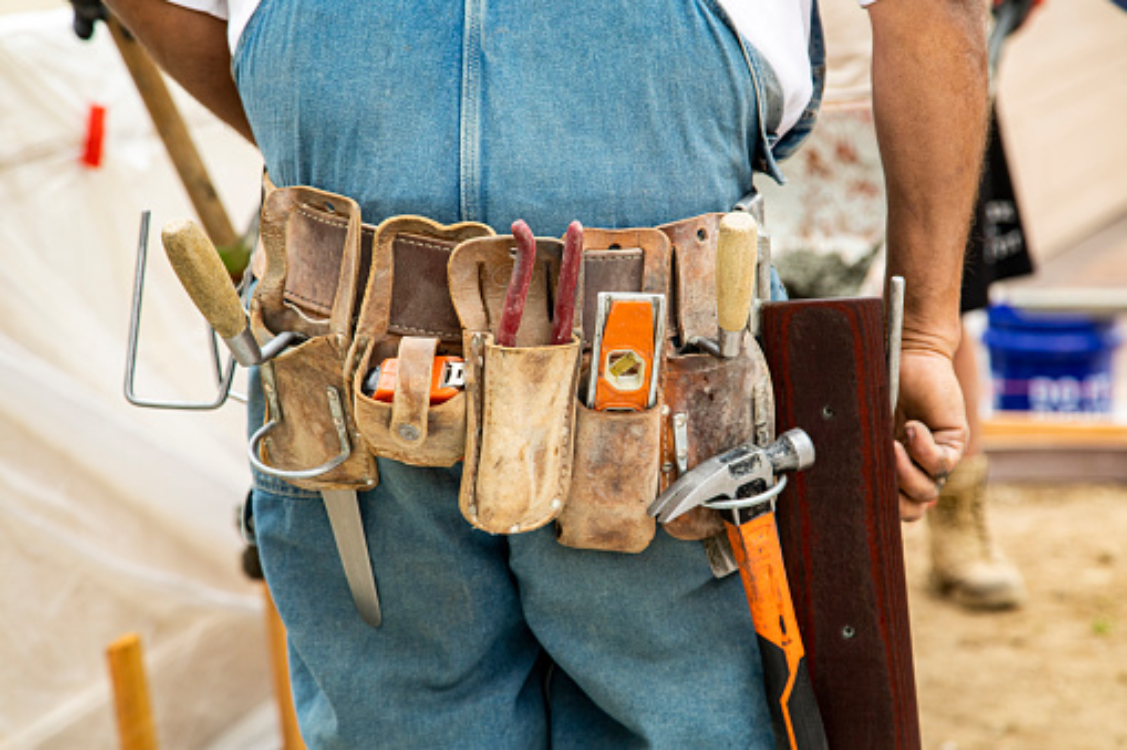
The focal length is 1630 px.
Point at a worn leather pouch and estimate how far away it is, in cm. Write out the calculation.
Pixel: (616, 432)
Edges: (607, 549), (627, 231)
Apparent size = √((627 - 607)² + (549 - 231)²) = 319 px
Actual size ≈ 22.7 cm
Distance = focal length × actual size / apparent size = 1630 × 22.7 / 319 = 116.0 cm
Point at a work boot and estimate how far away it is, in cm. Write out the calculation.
Pixel: (970, 545)
Edges: (953, 472), (984, 607)
Apparent size = √((984 - 953)² + (607 - 472)²) = 139 px
Actual size ≈ 22.4 cm
Distance = focal length × actual size / apparent size = 1630 × 22.4 / 139 = 262.7 cm
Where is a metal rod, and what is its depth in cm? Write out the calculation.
Pixel: (895, 337)
Edges: (893, 419), (895, 277)
Apparent size = √((895 - 893)² + (419 - 277)²) = 142 px
Actual size ≈ 10.3 cm
Distance = focal length × actual size / apparent size = 1630 × 10.3 / 142 = 118.2 cm
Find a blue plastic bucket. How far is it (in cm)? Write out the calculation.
Pixel: (1050, 361)
Edges: (984, 341), (1112, 377)
Apparent size = √((1112 - 984)² + (377 - 341)²) = 133 px
Actual size ≈ 27.5 cm
Distance = focal length × actual size / apparent size = 1630 × 27.5 / 133 = 337.0 cm
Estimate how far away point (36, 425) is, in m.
1.865
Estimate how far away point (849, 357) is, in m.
1.176
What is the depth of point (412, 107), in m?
1.157
